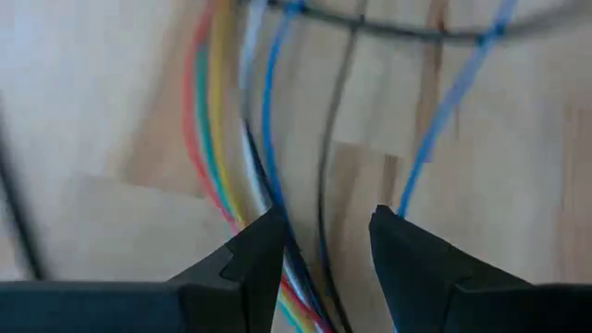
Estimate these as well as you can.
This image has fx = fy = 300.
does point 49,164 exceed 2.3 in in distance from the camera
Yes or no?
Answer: Yes.
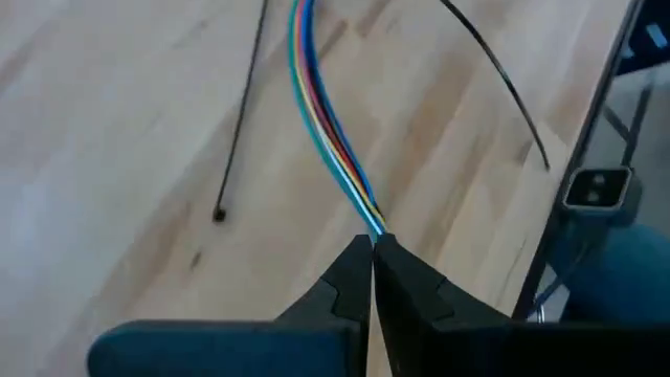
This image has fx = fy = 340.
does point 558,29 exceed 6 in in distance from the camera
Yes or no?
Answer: Yes.
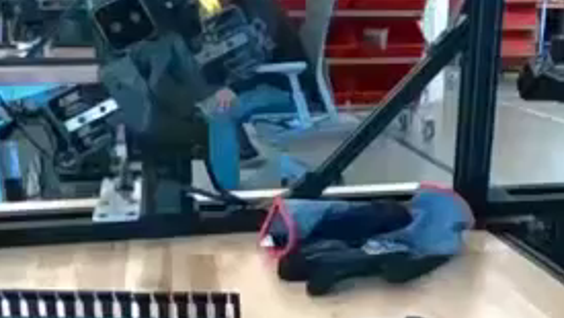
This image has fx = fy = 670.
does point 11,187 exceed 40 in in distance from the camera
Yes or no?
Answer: Yes.
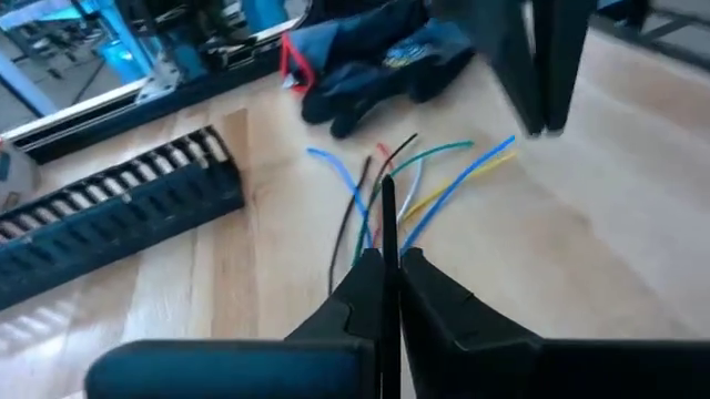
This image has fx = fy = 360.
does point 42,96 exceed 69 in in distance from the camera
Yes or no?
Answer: Yes.
